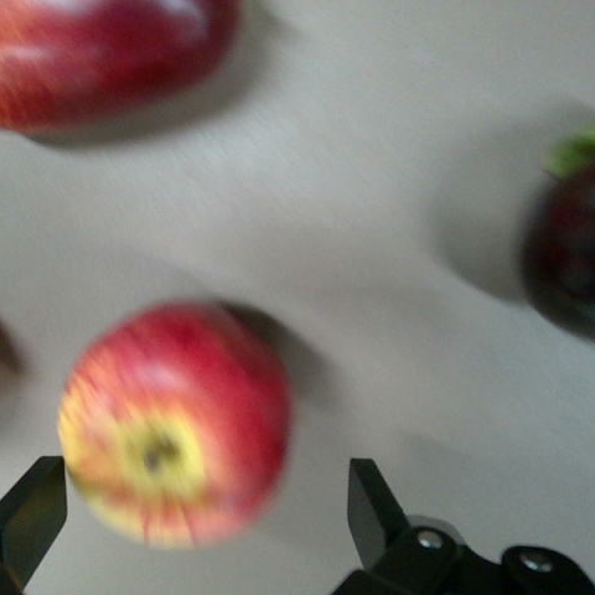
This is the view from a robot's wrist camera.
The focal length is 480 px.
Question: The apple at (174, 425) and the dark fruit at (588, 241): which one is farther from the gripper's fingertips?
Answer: The dark fruit

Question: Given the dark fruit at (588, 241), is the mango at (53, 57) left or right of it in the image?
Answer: Left

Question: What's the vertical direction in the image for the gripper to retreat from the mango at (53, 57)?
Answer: Down

